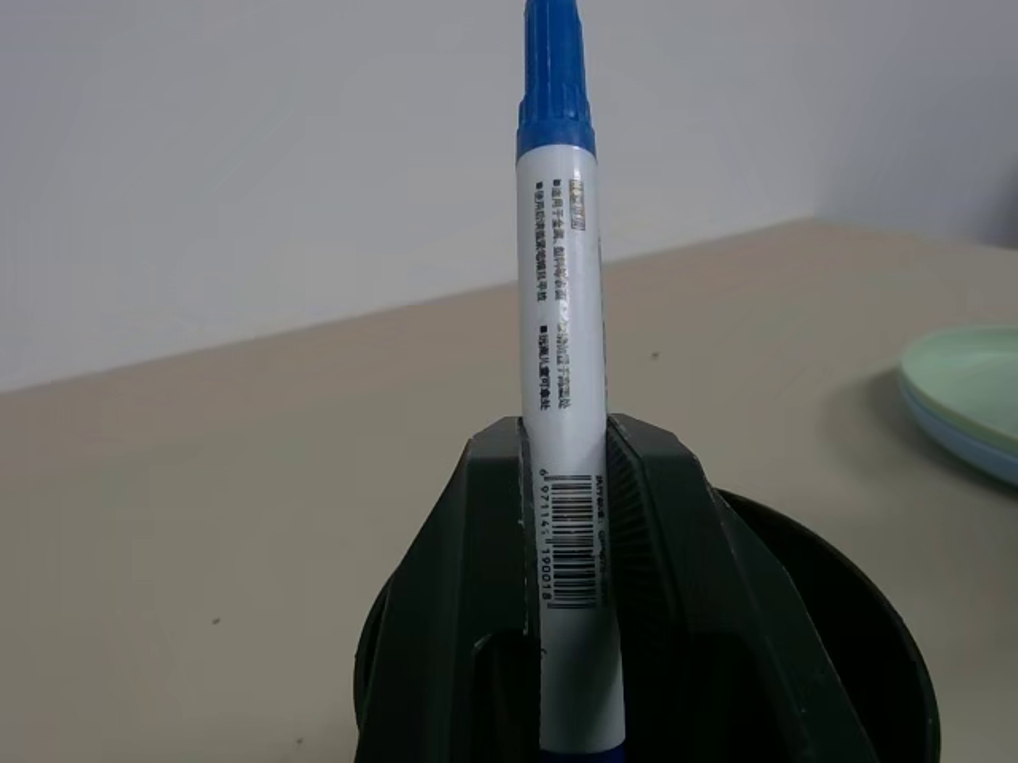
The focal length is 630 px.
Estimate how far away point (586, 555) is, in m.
0.084
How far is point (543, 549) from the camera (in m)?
0.084
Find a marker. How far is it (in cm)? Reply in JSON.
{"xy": [557, 162], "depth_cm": 9.4}
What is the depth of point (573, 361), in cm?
9.0
